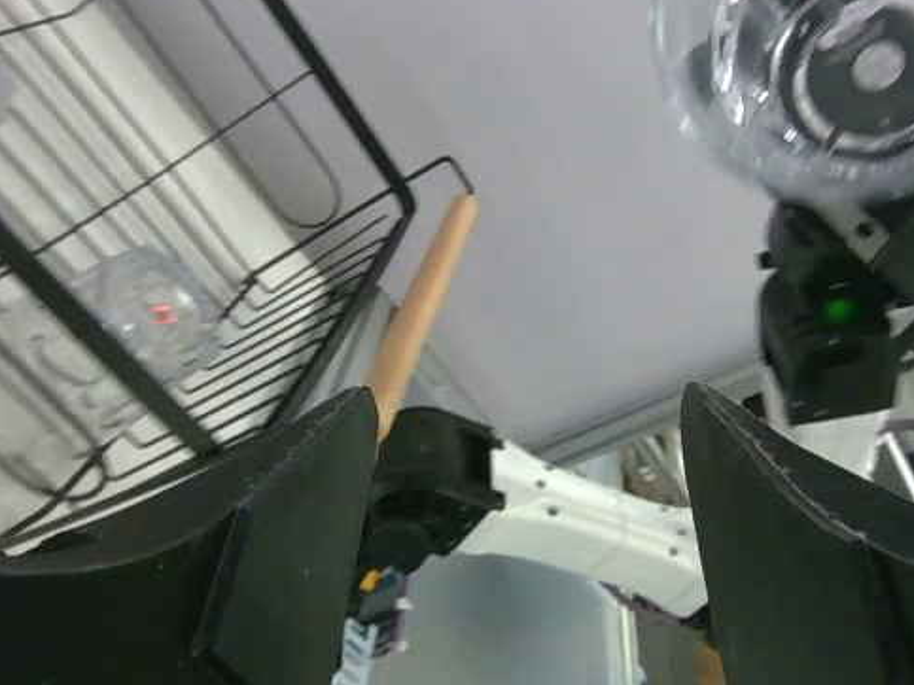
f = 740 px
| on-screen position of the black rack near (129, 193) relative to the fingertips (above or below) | above |
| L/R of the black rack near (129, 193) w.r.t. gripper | left |
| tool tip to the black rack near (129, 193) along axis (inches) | 11.5 |
